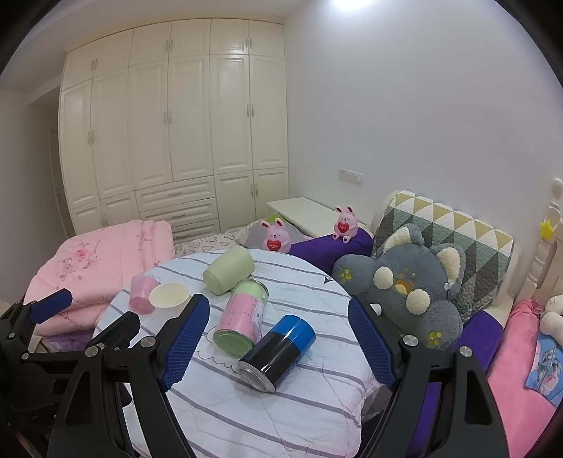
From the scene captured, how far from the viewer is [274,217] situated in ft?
5.213

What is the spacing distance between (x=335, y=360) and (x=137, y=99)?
2207 millimetres

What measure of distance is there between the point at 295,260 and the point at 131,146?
6.079 ft

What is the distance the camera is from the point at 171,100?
146.1 cm

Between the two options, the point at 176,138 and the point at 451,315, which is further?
the point at 176,138

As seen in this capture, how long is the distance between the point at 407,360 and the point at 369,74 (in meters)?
1.481

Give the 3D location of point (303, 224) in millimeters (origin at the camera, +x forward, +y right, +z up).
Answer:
(1442, 168, 115)

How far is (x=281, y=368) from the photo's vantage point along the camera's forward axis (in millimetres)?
243

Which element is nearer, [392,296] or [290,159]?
[392,296]

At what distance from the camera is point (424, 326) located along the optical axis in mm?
561

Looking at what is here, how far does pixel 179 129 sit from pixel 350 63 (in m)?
1.499

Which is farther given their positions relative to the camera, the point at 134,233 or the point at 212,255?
the point at 134,233

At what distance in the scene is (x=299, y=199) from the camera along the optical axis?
197.7cm

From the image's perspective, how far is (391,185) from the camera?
1.102 m

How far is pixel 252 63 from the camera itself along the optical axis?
62.62 inches

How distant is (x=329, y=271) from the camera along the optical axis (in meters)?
0.934

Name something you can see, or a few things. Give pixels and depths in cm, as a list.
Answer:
- triangle-patterned cushion (454,239): 64.2 cm
- pink cup (141,294): 36.4 cm

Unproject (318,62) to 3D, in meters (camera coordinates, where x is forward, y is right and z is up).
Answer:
(1.296, 0.330, 1.446)
